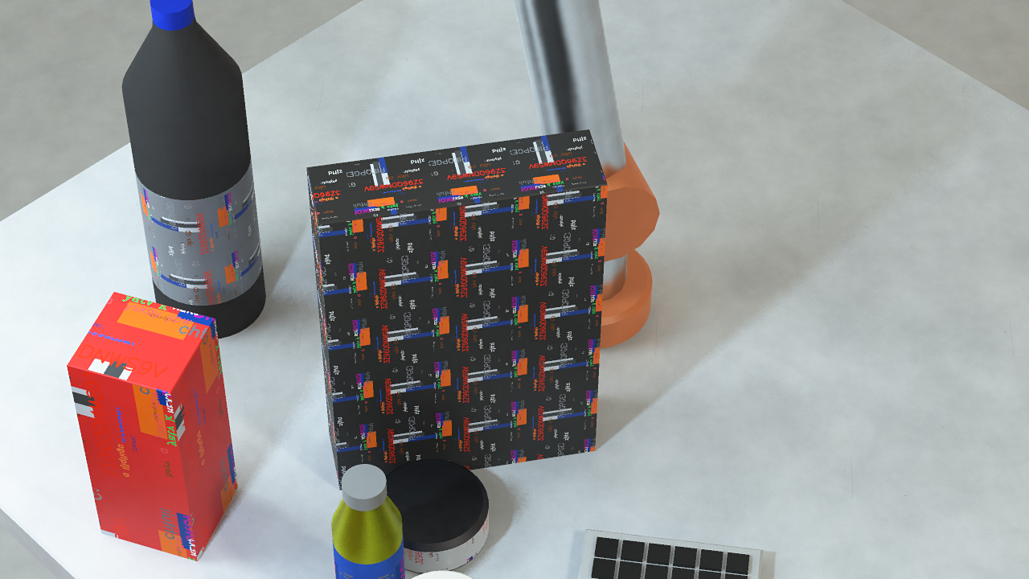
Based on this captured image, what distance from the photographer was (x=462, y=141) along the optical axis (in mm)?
1986

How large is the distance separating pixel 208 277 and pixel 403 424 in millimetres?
210

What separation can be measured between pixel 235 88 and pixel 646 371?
1.294 feet

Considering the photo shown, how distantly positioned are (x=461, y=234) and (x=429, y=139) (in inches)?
17.61

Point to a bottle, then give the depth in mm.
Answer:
[366,528], 1550 mm

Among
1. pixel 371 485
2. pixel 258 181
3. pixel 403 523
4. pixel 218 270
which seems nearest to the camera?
pixel 371 485

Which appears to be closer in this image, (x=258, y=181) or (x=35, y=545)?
(x=35, y=545)

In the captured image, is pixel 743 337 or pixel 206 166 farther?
pixel 743 337

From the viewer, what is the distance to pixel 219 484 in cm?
168.1

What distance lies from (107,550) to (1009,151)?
840 millimetres

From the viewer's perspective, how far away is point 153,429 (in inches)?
62.12

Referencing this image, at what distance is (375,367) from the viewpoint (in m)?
1.632

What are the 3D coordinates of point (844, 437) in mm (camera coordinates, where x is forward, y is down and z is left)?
(1761, 113, -252)

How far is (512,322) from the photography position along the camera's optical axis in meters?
1.626

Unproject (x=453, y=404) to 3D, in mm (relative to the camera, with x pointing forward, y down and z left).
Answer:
(1678, 84, 44)

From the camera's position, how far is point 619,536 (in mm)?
1678

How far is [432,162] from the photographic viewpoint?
1.559 metres

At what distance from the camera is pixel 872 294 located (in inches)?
73.39
